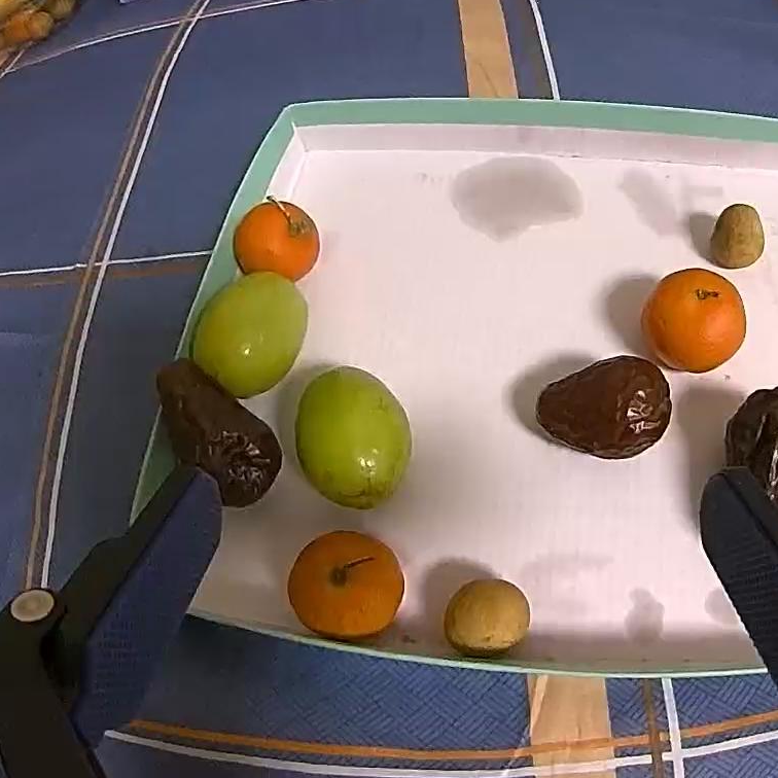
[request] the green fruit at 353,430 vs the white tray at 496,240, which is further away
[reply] the white tray
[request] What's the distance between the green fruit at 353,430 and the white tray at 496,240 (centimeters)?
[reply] 11.2 cm
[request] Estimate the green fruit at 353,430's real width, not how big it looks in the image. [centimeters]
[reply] 3.8 cm
